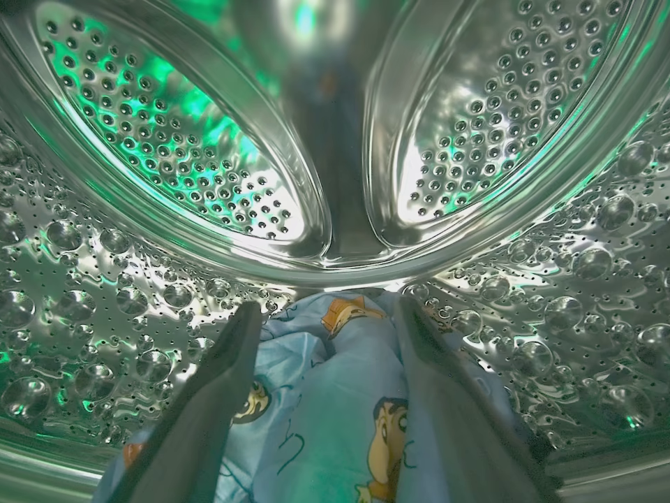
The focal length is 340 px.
> Which one's further back, point [583, 124] or point [461, 186]?
point [461, 186]
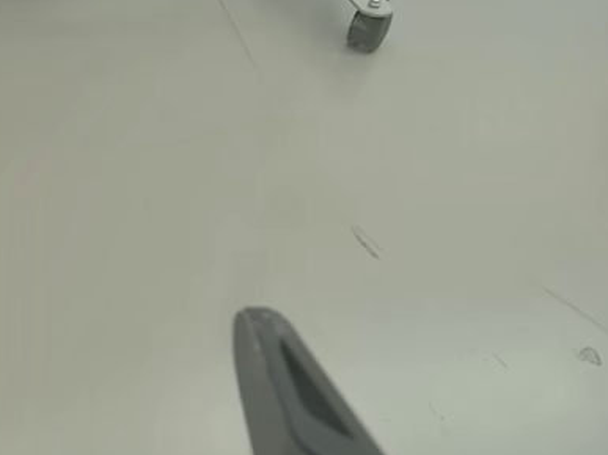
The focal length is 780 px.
> Which one's further back, point [387, 171] or point [307, 388]?
point [387, 171]
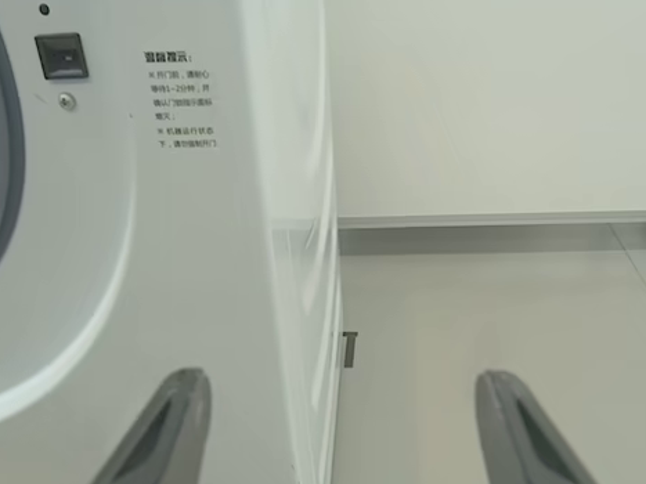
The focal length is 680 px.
> Which one's further back, point [332, 349] or point [147, 161]?
point [332, 349]
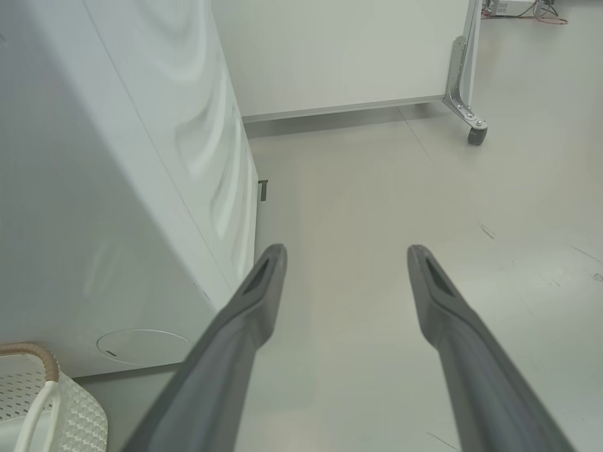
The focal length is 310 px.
> Which one's further back, point [458, 199] or point [523, 58]?
point [523, 58]
